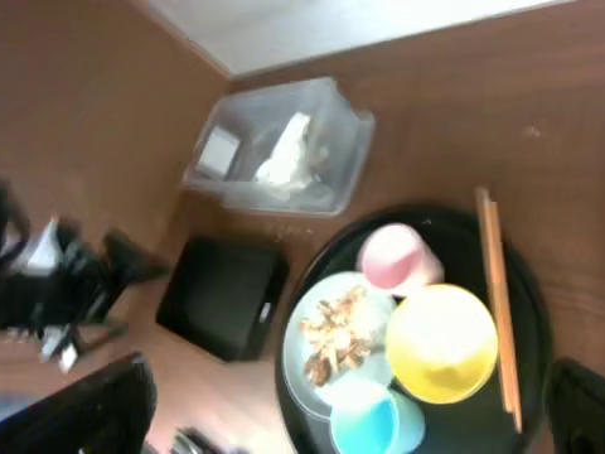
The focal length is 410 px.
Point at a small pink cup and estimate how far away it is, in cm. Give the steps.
Location: (398, 264)
Edges: (373, 232), (417, 289)
Apparent span = √((417 − 373)² + (289 − 232)²) = 72 px
Real span ≈ 8.4 cm
Depth = focal length × real span / apparent span = 410 × 8.4 / 72 = 47.8 cm
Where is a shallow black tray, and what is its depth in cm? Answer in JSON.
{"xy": [469, 426], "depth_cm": 41.8}
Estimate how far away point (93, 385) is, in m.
0.07
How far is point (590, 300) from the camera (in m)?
0.40
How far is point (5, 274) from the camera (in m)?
0.34
